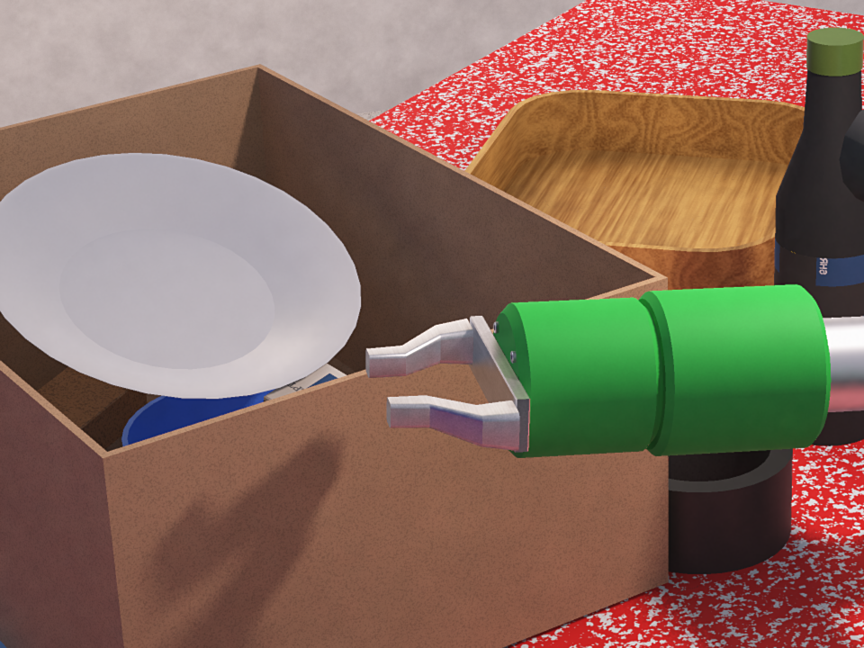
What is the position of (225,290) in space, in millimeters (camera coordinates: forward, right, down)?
(1341, -112, -18)

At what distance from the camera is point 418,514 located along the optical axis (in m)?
1.153

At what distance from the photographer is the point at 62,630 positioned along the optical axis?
115.0 centimetres

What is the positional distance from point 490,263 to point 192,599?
30.3cm

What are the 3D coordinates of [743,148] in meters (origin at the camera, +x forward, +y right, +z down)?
(1.775, 0.223, -0.126)

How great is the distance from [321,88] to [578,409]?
3.226m

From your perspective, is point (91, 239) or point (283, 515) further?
point (91, 239)

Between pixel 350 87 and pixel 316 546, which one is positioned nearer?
pixel 316 546

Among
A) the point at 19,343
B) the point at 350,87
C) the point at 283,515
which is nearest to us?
the point at 283,515

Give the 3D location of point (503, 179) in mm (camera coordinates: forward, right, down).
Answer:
(1743, 50, -102)

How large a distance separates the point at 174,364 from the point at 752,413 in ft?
1.219

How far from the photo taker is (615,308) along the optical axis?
40.64 inches

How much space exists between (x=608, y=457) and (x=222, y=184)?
30.7cm

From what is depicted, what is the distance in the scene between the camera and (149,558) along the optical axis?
3.532 feet

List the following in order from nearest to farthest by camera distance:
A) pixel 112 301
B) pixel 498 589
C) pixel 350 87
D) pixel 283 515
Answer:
pixel 283 515 < pixel 498 589 < pixel 112 301 < pixel 350 87

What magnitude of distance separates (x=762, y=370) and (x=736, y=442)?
0.035 meters

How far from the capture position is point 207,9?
409.1cm

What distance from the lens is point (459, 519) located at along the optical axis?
116.8cm

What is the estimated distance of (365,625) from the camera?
1158 millimetres

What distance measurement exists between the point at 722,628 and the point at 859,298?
0.750ft

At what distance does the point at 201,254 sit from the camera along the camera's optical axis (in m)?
1.360

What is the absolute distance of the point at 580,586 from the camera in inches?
48.30

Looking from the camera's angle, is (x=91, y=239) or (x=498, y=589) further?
(x=91, y=239)
